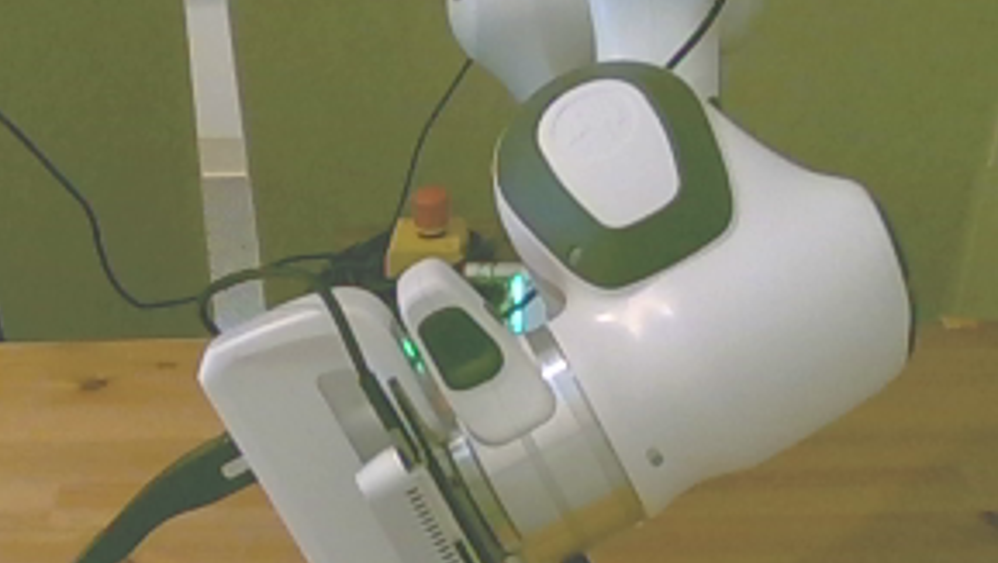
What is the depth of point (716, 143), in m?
0.524
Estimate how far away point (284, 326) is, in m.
0.504
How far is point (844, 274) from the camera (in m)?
0.486
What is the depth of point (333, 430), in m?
0.518
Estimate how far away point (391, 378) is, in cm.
50.7
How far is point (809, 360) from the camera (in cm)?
48.8
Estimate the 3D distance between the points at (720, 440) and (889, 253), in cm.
9.0
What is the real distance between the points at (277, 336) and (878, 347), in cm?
21.9
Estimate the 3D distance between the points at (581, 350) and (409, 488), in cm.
8.6
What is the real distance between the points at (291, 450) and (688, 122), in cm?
19.7
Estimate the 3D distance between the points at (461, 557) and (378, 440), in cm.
5.8
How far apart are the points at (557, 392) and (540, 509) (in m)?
0.044
